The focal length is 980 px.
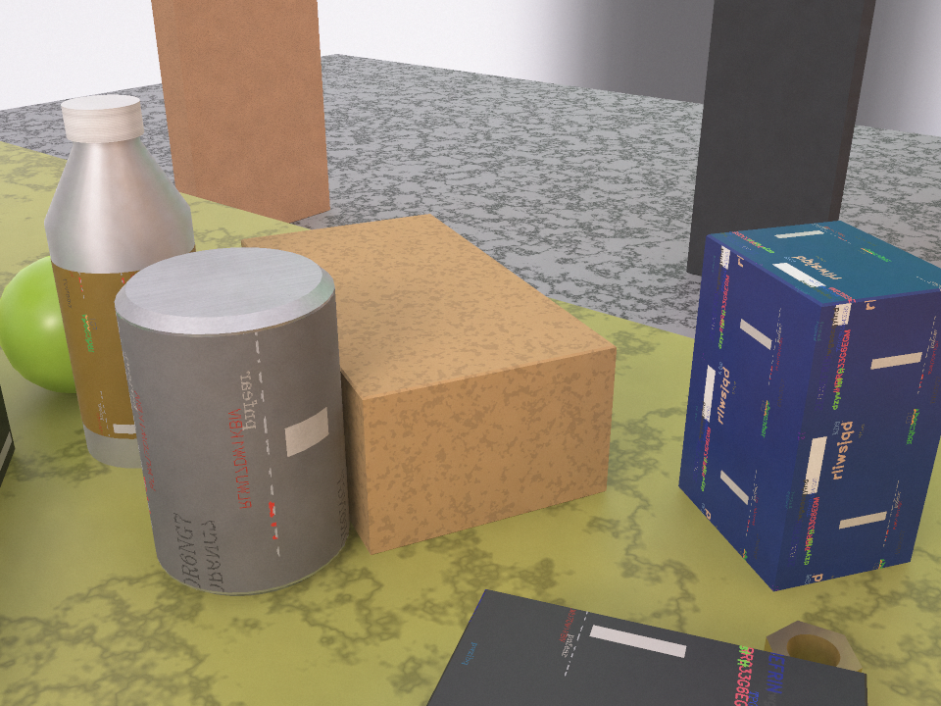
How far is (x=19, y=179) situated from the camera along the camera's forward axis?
85.4cm

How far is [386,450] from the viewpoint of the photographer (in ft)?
1.177

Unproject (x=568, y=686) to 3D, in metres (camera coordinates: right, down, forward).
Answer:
(0.027, 0.094, 0.275)

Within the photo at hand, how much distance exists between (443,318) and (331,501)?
0.312 ft

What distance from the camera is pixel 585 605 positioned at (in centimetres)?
35.0

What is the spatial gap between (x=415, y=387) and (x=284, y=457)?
0.053 m

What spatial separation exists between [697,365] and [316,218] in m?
2.882

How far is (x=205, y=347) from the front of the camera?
30.7cm

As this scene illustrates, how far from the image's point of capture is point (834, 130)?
2345 mm

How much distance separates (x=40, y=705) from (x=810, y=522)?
0.863ft

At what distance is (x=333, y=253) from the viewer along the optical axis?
48.2cm

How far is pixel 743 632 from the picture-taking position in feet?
1.107

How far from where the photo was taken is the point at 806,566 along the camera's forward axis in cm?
35.5

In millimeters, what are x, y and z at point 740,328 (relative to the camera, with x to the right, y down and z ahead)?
(98, -9, 355)

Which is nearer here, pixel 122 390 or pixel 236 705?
pixel 236 705

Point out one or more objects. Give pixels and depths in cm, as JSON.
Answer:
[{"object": "box", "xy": [814, 399], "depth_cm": 32.3}]

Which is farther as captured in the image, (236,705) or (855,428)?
(855,428)
